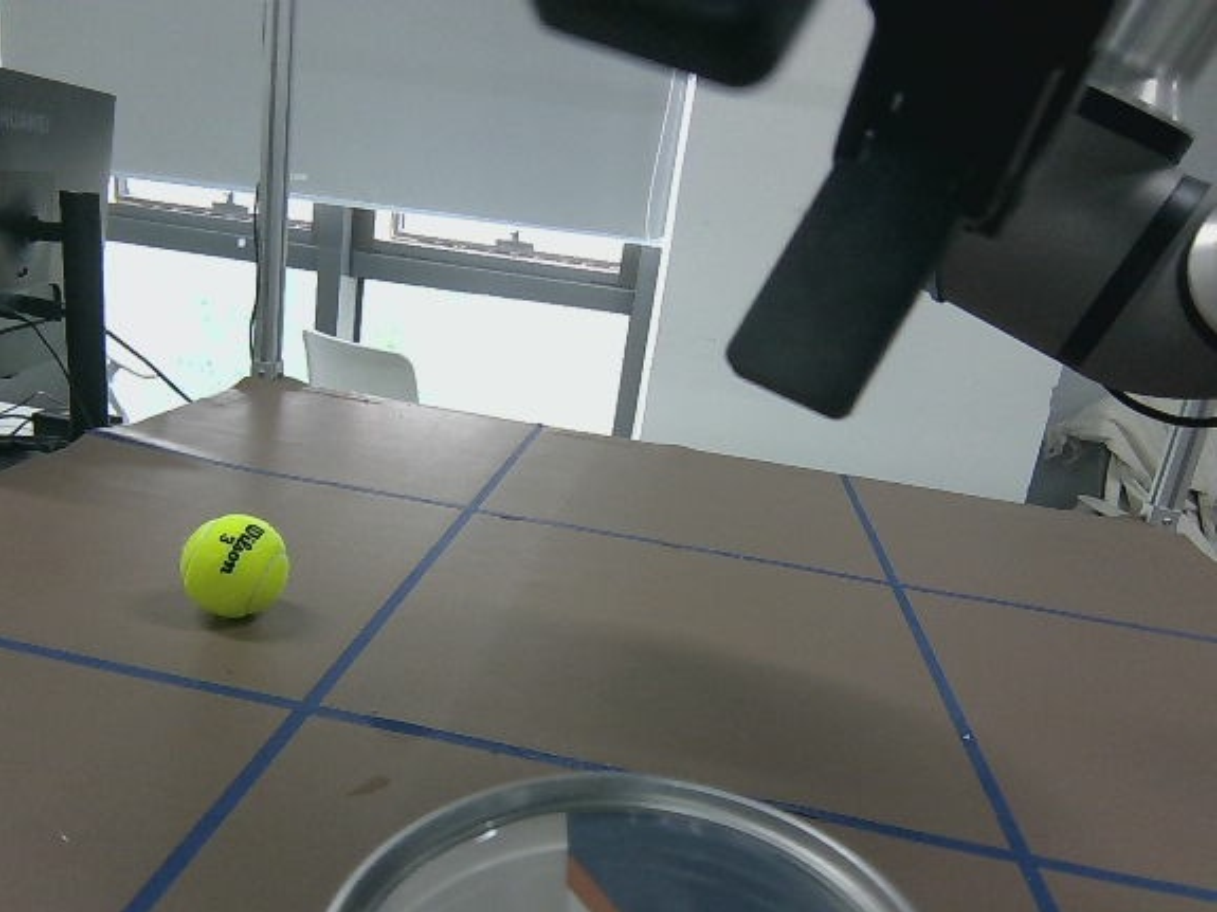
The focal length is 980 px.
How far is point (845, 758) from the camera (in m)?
0.592
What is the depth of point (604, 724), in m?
0.593
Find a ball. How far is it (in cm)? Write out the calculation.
Pixel: (235, 566)
Opposite edges: (180, 566), (288, 566)
Size in pixels = 288 - 180 = 108 px
True size ≈ 6.8 cm
Distance = focal length · true size / size in pixels = 980 · 6.8 / 108 = 61.7 cm
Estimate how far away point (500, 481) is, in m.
1.034
